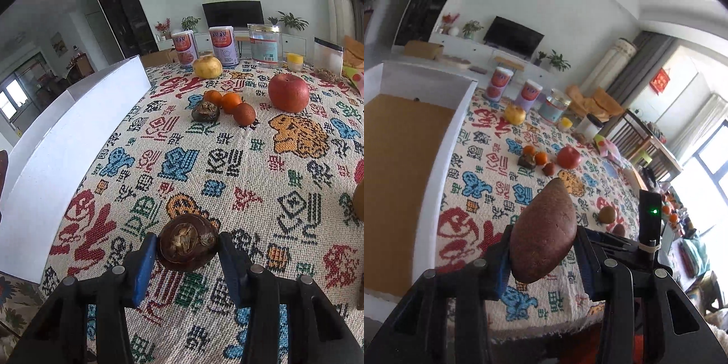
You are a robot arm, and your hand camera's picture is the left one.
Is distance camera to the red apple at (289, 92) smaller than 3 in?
no
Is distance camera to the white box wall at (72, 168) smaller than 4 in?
no
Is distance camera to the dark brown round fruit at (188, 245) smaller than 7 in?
yes
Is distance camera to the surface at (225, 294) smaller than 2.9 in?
no
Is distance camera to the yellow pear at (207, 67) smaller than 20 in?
yes
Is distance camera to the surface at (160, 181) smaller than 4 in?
no
